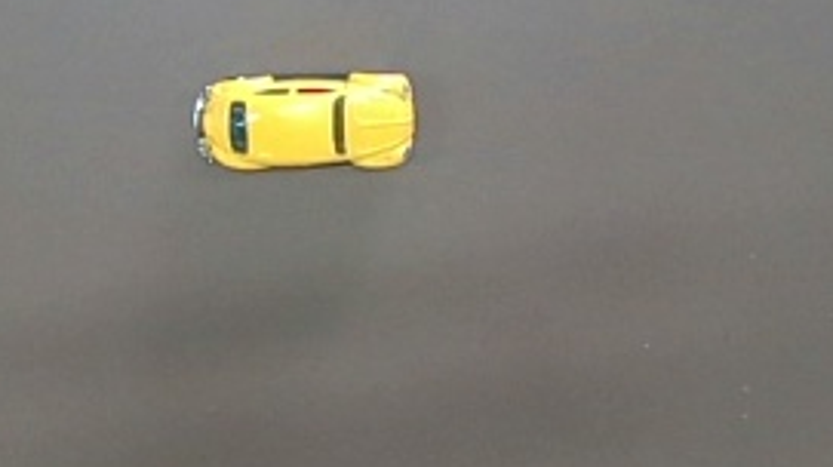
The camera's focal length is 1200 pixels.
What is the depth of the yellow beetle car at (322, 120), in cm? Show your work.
Real size ≈ 10.9 cm
Endpoints: (195, 123), (413, 118)
Size in the image = √((413 - 195)² + (123 - 118)²) = 218 px
Distance = focal length × real size / size in the image = 1200 × 10.9 / 218 = 60.0 cm
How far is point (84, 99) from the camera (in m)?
0.615
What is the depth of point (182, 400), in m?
0.646
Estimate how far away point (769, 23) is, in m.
0.607
